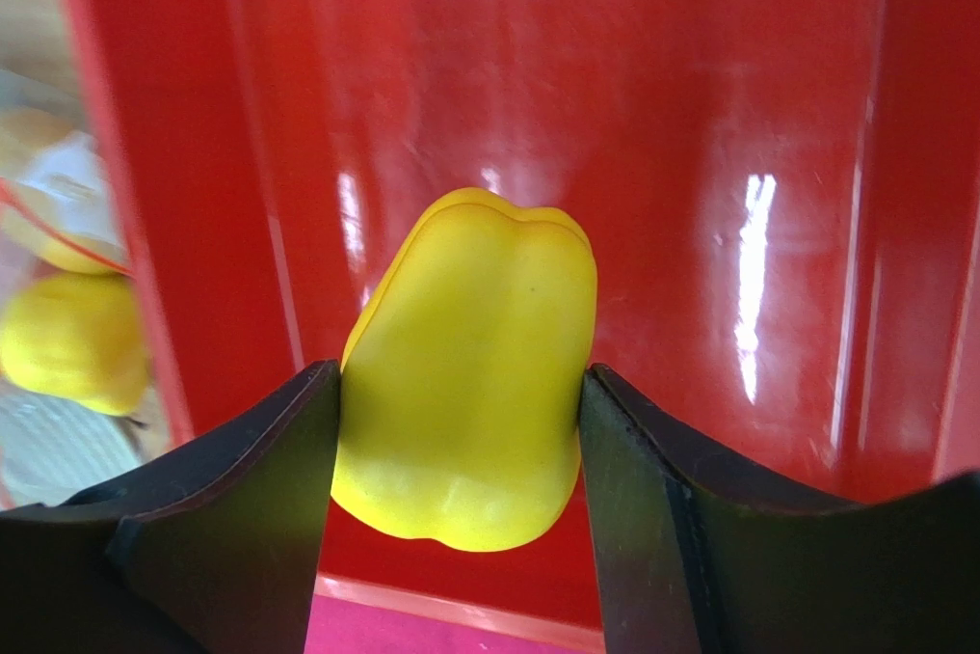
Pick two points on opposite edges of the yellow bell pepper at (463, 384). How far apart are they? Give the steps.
Actual size ≈ 8.6 cm
Edge pixels: (447, 546), (483, 189)
Apparent size = √((483 - 447)² + (546 - 189)²) = 359 px
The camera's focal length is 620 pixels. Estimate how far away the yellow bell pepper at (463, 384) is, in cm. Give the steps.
Distance from the camera = focal length · actual size / apparent size = 620 · 8.6 / 359 = 14.9 cm
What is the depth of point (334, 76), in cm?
27.8
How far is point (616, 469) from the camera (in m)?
0.10
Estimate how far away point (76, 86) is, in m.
0.34
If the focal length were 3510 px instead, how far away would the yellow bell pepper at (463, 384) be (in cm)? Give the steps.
Distance from the camera = focal length · actual size / apparent size = 3510 · 8.6 / 359 = 84.1 cm
